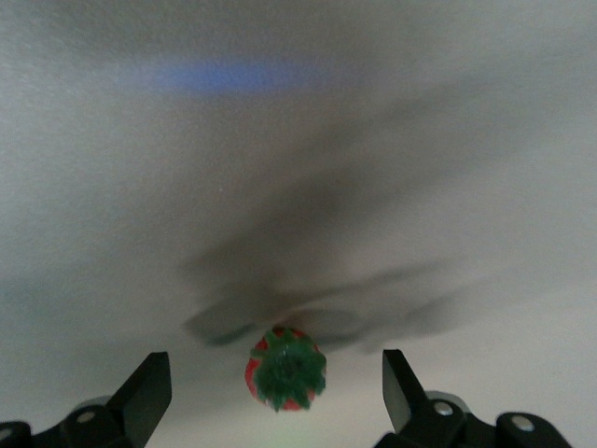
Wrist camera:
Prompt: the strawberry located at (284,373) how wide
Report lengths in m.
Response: 0.03 m

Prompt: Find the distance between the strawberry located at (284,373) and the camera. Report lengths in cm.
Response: Approximately 14 cm.

